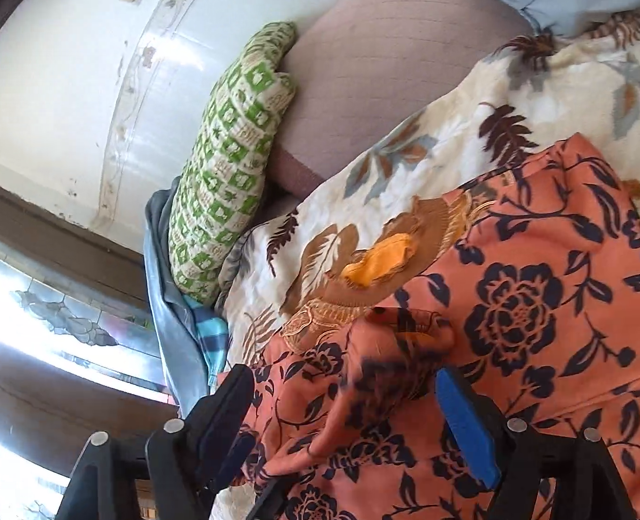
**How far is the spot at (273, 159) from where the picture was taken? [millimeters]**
Maybe 485 millimeters.

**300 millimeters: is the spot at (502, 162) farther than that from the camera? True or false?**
False

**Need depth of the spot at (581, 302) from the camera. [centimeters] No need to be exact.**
11 centimeters from the camera.

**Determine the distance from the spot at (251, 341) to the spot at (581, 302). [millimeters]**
I'd say 437 millimeters.

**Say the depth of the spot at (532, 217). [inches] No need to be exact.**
6 inches.

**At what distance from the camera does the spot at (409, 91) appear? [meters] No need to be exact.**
Maybe 0.35 meters.

